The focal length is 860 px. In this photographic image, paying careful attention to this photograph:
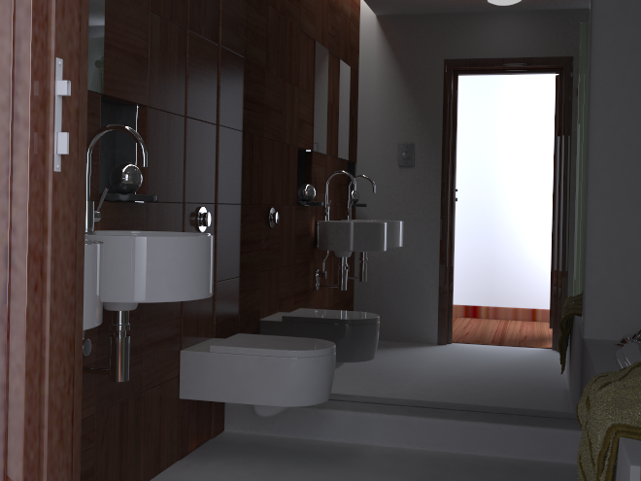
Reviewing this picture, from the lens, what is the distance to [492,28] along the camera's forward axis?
3.47 m

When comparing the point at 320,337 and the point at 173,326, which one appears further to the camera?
the point at 320,337

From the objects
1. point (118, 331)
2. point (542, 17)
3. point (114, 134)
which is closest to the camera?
point (118, 331)

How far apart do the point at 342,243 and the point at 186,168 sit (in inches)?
31.8

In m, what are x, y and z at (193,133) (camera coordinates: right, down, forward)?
(-0.48, -0.40, 3.22)

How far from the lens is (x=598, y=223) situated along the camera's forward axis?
3.42m

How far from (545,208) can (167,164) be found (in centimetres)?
150

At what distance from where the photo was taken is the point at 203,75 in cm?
330

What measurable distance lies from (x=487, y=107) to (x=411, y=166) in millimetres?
388

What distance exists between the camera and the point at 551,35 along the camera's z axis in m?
3.42

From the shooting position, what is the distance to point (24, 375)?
1009 mm

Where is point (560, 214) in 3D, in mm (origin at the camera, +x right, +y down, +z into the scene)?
(955, -105, 3432)

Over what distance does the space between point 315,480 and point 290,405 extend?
0.88 ft

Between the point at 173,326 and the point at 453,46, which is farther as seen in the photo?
the point at 453,46

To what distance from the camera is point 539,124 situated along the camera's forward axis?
135 inches

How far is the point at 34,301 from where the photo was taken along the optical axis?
102cm

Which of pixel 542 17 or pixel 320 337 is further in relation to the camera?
pixel 320 337

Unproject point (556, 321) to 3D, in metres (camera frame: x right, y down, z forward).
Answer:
(0.94, 0.32, 3.45)

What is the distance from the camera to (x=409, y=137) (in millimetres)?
3569

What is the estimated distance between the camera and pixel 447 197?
3540 millimetres

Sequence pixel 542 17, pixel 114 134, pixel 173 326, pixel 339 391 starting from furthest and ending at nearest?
pixel 339 391 → pixel 542 17 → pixel 173 326 → pixel 114 134

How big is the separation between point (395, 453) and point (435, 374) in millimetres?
384

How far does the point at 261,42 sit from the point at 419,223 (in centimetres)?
104
